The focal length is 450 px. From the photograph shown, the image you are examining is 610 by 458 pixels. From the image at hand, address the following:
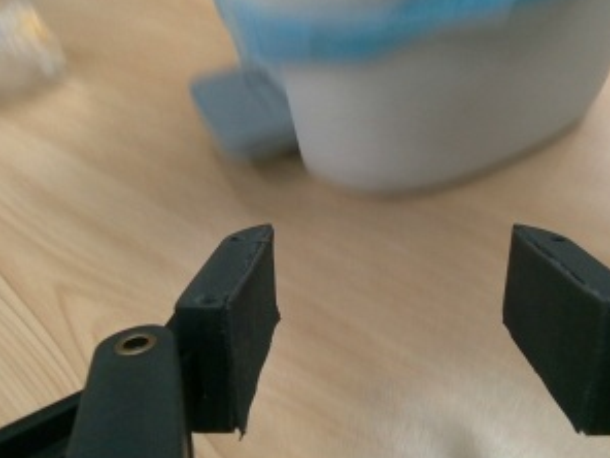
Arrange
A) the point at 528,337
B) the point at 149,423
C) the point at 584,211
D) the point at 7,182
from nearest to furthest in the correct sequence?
the point at 149,423 < the point at 528,337 < the point at 584,211 < the point at 7,182

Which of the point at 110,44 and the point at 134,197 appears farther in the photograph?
the point at 110,44

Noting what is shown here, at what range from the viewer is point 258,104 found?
212mm

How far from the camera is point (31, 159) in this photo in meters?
0.262

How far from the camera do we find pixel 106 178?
0.241 m

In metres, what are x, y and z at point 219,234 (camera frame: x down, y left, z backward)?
(0.002, 0.037, -0.202)

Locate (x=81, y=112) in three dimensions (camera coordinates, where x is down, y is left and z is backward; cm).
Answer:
(-7.2, 13.7, -29.1)

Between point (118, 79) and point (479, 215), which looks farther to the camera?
point (118, 79)

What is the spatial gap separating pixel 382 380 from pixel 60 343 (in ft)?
0.393

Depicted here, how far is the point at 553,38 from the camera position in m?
0.162

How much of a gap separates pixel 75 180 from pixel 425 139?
0.179 m

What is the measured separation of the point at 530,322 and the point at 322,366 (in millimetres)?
85

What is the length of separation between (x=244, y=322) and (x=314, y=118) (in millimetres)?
121

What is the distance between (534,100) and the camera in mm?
182

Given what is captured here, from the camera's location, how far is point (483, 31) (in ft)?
0.483

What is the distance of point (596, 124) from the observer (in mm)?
216

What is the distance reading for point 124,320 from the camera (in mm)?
179

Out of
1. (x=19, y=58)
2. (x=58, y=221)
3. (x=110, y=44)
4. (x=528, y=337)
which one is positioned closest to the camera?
(x=528, y=337)

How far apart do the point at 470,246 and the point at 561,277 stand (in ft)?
0.351

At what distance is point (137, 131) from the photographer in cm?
26.8

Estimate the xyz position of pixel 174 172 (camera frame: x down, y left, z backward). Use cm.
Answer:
(-2.9, 6.6, -23.7)

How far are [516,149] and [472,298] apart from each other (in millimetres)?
81

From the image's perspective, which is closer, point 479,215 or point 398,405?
point 398,405
